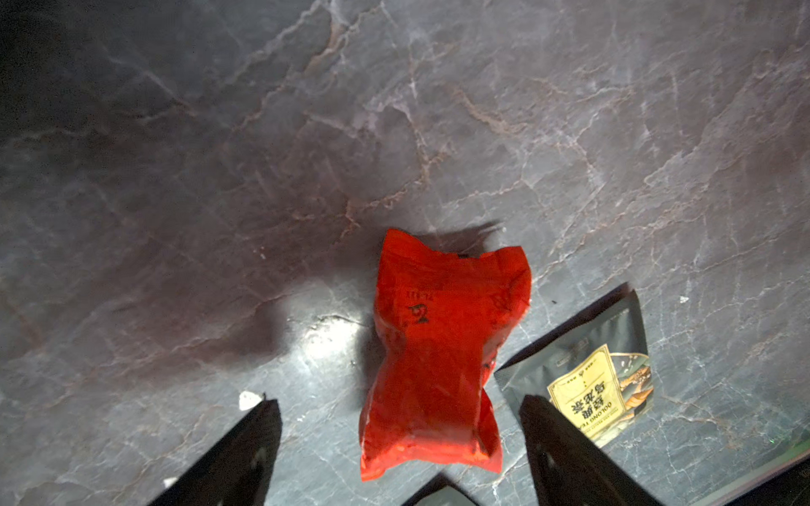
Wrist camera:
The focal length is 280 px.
### How far laterally do the gripper fingers have to travel to be aligned with the green-label tea bag at (586,366)? Measure in millimeters. Format: JSON Positive means left.
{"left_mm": -95}

### How far laterally do the gripper fingers have to travel to be aligned with the red foil tea bag at (451,304)? Measure in millimeters. Format: JSON Count left as positive.
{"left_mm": -15}

### In the approach direction, what's the distance between the fingertips and the green-label tea bag at (586,366)? Measure in millimeters. Format: JSON
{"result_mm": 43}

### Estimate depth: the red foil tea bag at (451,304). Measure in millimeters. Format: JSON
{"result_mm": 88}

### need the TCP aimed at the red foil tea bag at (451,304), camera frame up or down? Format: JSON
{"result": "up"}

